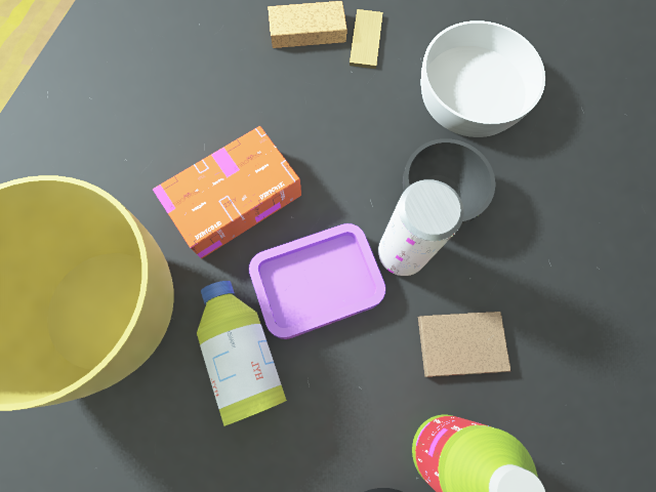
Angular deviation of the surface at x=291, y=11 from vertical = 90°
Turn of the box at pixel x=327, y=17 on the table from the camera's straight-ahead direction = 80°
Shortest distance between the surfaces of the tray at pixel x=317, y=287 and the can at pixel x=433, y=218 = 0.4 in
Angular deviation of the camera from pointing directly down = 17°
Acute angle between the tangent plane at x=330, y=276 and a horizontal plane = 0°
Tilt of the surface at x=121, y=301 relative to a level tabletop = 0°
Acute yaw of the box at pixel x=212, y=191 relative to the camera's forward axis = 51°
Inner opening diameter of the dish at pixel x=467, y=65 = 5.3 in
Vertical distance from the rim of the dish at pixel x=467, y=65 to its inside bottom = 1.3 in
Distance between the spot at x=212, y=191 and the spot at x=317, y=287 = 5.8 in
